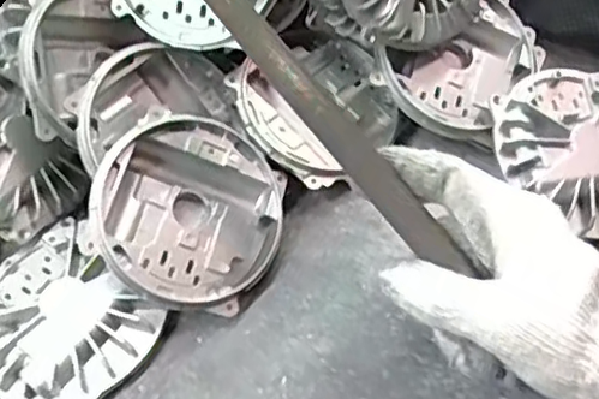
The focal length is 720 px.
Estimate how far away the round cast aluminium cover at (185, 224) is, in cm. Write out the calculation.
Opposite edges: (88, 211), (284, 212)
Actual span ~ 11.3 cm
Apparent span = sqrt((284 - 88)**2 + (212 - 211)**2) = 196 px
Depth = focal length * actual span / apparent span = 720 * 11.3 / 196 = 41.5 cm
